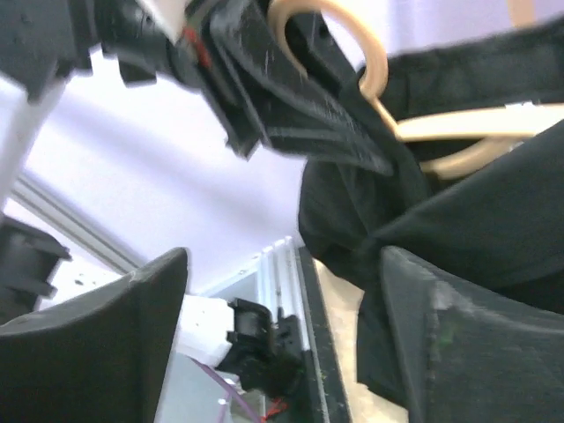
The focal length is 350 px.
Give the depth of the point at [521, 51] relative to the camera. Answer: Roughly 15 cm.
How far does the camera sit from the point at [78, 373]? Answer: Roughly 7 cm.
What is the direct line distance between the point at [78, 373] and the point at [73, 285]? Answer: Roughly 31 cm.
